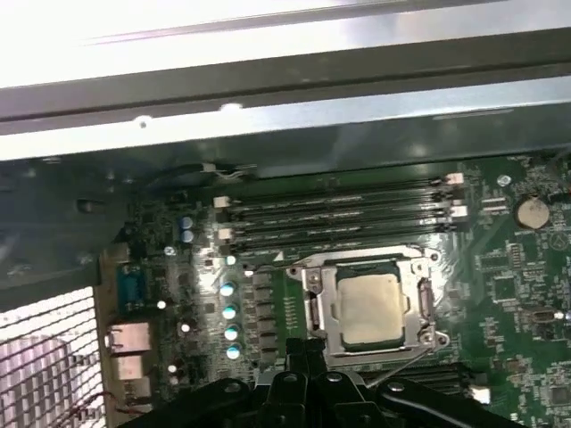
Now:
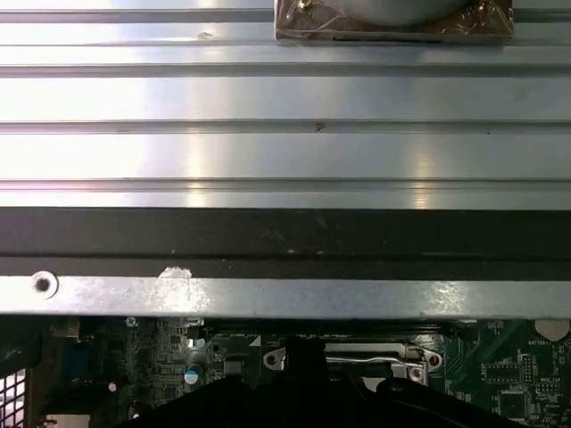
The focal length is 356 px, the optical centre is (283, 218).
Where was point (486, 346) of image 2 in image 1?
[478, 240]
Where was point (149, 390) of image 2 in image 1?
[192, 307]
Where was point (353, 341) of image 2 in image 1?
[362, 247]
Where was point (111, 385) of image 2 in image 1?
[160, 303]
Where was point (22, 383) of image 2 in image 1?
[91, 298]
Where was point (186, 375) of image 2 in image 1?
[222, 290]
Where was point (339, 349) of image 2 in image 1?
[350, 255]
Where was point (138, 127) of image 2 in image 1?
hidden
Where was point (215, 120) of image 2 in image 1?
hidden
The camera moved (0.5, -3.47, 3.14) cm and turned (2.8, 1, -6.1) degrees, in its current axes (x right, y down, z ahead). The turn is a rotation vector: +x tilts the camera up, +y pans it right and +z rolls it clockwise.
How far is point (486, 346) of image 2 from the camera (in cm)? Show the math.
In image 1: (478, 240)
Lens distortion: small
With the camera's turn undone = (478, 240) rotated by (-2.8, -1, 6.1) degrees = (467, 277)
Shift in y = 277 - 346 = -69 px
Pixels from centre = 277 - 218 = 59 px
Depth = (focal length · move down - pixels from centre · move ahead) / shift = (356 · (-3.47) - 59 · 3.14) / (-69) = (-1235.32 - 185.26) / (-69) = -1420.58 / (-69) = 20.6 cm
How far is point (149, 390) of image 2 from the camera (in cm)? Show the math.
In image 1: (192, 307)
Lens distortion: small
With the camera's turn undone = (192, 307) rotated by (-2.8, -1, 6.1) degrees = (174, 315)
Shift in y = 315 - 390 = -75 px
Pixels from centre = 315 - 218 = 97 px
Depth = (focal length · move down - pixels from centre · move ahead) / shift = (356 · (-3.47) - 97 · 3.14) / (-75) = (-1235.32 - 304.58) / (-75) = -1539.9 / (-75) = 20.5 cm
